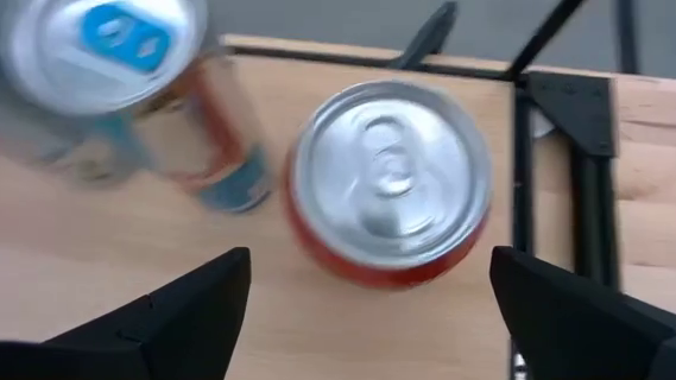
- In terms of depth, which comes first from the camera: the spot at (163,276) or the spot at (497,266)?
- The spot at (497,266)
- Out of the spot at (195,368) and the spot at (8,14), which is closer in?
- The spot at (195,368)
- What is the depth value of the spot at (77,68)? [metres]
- About 0.103 metres
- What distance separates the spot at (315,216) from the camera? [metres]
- About 0.113 metres
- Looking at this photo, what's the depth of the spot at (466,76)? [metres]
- About 0.268 metres
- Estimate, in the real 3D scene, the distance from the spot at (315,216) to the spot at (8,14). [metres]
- About 0.101 metres
